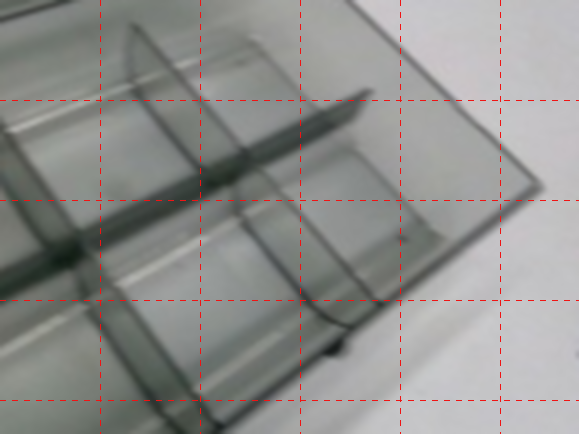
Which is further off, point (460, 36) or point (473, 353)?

point (460, 36)

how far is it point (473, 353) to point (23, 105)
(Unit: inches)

6.5 inches

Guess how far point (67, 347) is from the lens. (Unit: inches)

7.0 inches

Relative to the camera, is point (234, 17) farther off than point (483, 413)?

yes

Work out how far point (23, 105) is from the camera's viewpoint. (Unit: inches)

8.3 inches

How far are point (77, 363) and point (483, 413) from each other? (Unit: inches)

4.9 inches

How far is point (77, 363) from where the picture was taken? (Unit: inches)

7.0 inches

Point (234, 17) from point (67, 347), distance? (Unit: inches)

5.7 inches

